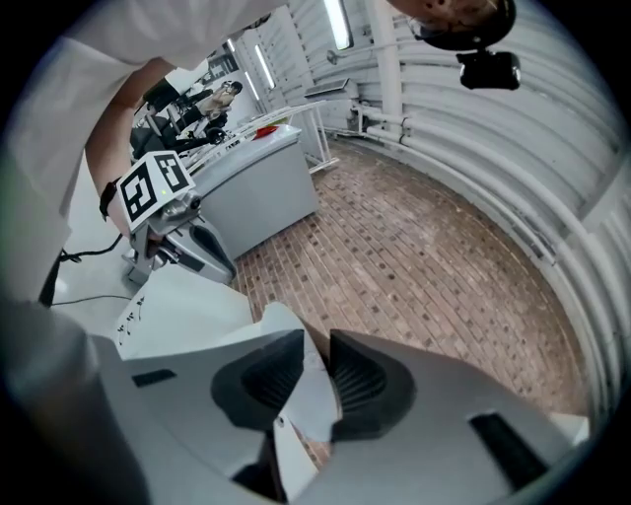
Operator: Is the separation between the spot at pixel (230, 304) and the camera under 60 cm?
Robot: No
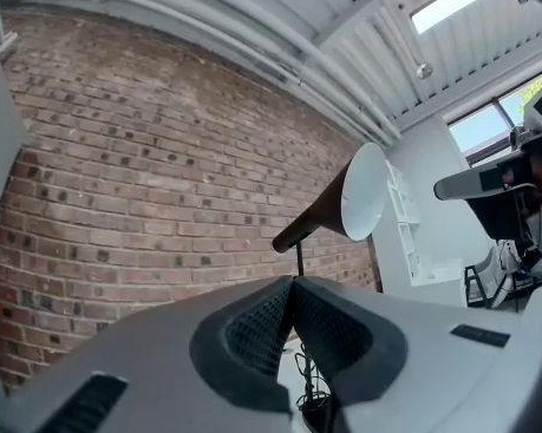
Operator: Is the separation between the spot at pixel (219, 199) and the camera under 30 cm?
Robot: No
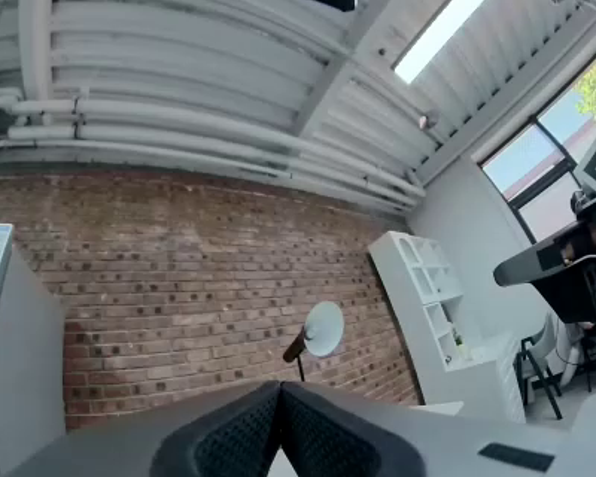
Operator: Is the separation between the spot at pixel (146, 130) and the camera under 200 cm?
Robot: Yes
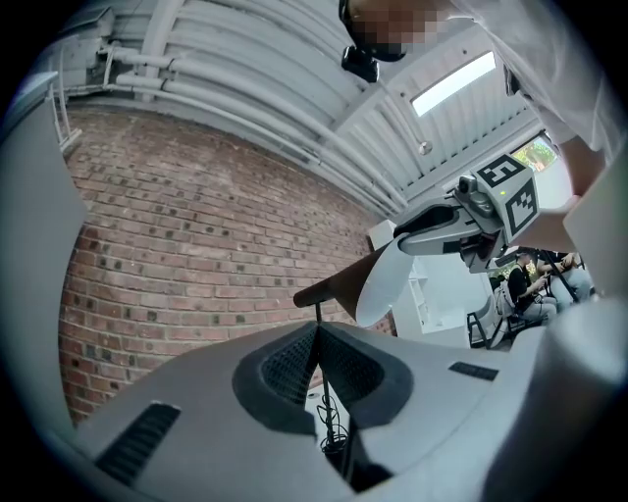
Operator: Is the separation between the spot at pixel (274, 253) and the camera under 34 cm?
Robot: No
